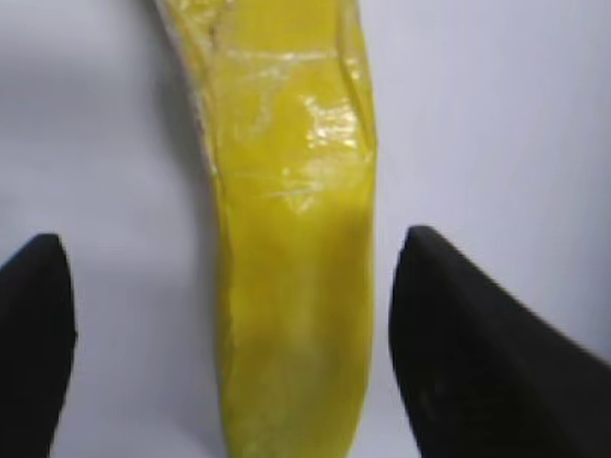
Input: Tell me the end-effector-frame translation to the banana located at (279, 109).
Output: 0.3 inches to the right, then 1.1 inches up, then 0.4 inches forward.
